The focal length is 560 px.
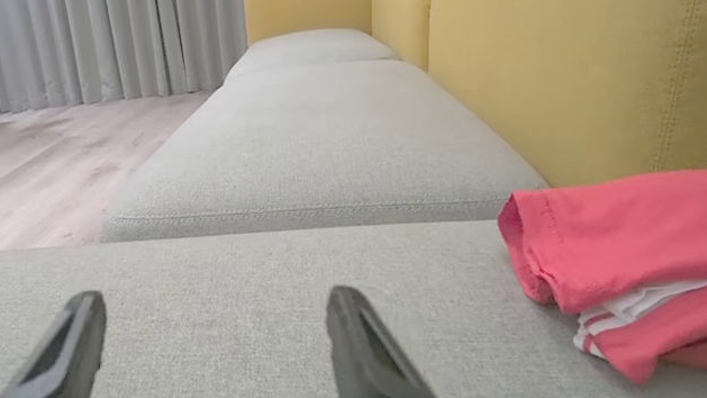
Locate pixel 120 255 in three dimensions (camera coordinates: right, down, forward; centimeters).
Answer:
(-18.5, 4.4, 41.7)

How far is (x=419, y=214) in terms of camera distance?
0.635 metres

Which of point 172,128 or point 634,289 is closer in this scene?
point 634,289

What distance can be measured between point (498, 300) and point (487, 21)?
85.5cm

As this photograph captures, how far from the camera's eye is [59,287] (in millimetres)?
358

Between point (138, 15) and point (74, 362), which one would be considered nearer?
point (74, 362)

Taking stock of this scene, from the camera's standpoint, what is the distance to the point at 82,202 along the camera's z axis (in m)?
1.666

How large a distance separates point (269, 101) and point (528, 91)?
42.8 cm

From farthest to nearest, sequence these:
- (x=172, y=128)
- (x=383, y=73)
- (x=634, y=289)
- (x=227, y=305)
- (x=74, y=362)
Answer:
(x=172, y=128) > (x=383, y=73) > (x=227, y=305) > (x=634, y=289) > (x=74, y=362)

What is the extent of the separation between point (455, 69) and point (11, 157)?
2005mm

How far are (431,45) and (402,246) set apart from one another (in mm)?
1259

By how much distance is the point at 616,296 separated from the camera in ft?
0.937

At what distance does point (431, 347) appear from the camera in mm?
295

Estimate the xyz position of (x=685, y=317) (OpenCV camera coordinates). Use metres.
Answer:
(0.140, 0.053, 0.273)

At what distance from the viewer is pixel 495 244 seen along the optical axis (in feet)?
1.410

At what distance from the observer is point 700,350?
27.9cm

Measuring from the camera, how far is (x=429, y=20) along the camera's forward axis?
1.615 metres

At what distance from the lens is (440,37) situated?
148.7 centimetres

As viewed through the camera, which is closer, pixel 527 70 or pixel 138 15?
pixel 527 70

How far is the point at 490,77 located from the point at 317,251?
0.745 metres

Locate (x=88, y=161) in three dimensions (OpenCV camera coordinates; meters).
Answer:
(-1.094, -0.173, 2.168)

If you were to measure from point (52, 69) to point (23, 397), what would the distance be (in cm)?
407.0

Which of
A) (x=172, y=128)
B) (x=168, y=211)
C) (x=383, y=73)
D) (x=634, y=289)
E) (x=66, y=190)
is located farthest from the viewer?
(x=172, y=128)
